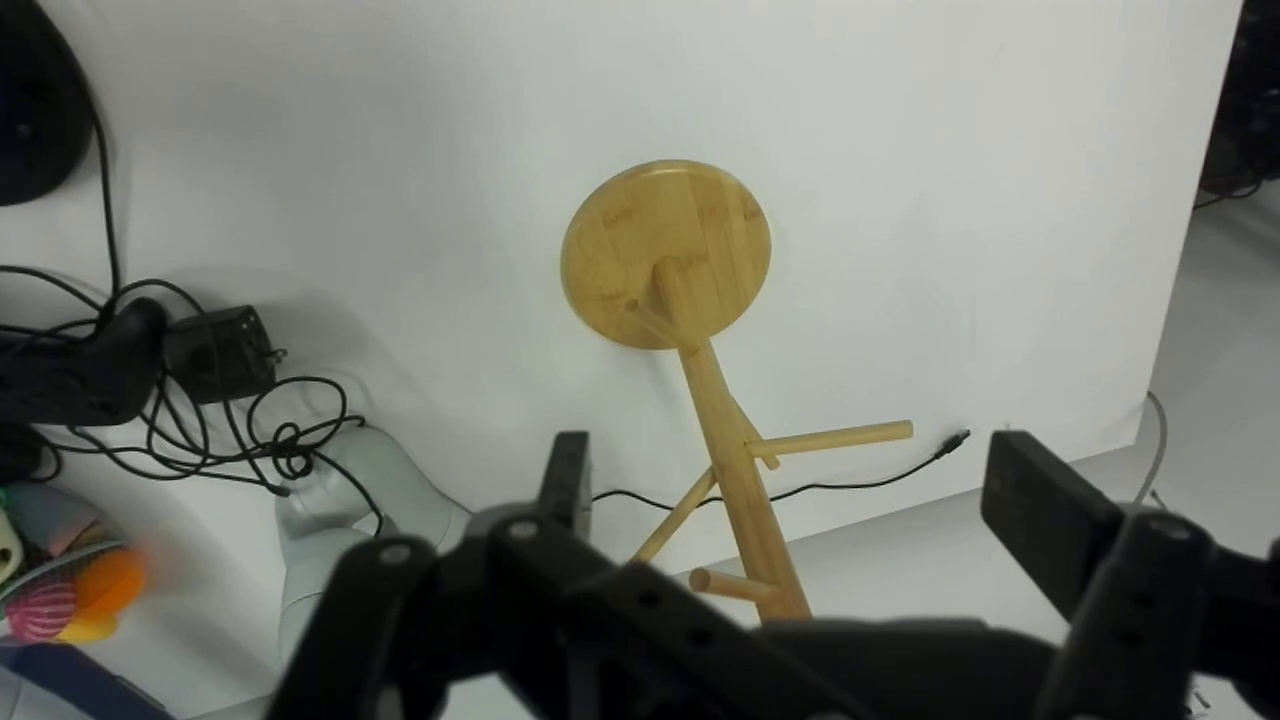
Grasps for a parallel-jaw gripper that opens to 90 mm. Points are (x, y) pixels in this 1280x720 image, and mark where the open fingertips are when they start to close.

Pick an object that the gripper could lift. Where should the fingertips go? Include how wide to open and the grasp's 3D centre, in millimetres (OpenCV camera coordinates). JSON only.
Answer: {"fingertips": [[154, 338], [282, 346]], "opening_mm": 84, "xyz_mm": [-307, -14, 533]}

